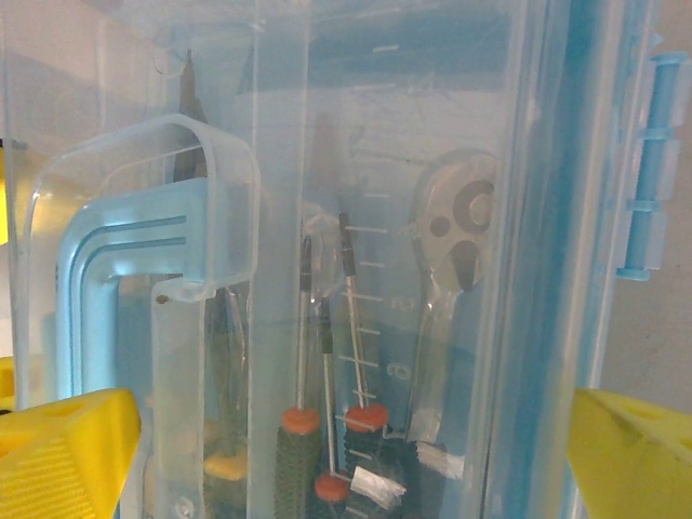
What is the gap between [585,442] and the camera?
8.6 cm

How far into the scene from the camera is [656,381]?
5.89 inches

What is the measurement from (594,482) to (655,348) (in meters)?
0.091

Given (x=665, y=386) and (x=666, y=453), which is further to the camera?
(x=665, y=386)

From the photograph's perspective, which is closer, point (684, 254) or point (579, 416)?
point (579, 416)

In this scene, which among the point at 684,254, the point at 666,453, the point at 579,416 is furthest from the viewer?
the point at 684,254

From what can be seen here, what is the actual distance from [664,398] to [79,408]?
0.587 ft

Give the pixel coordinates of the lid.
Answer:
(270, 130)

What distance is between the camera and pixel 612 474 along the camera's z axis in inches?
3.04

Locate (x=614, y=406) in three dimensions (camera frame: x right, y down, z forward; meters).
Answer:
(0.052, 0.028, 0.080)

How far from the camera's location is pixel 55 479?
0.069m

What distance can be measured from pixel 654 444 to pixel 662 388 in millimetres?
105

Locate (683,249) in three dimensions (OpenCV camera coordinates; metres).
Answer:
(0.116, -0.004, 0.143)

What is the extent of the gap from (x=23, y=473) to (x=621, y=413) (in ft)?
0.327

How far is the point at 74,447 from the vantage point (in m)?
0.074

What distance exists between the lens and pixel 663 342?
0.148 m

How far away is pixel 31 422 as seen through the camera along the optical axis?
7.4 centimetres

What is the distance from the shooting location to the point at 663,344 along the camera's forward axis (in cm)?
14.8
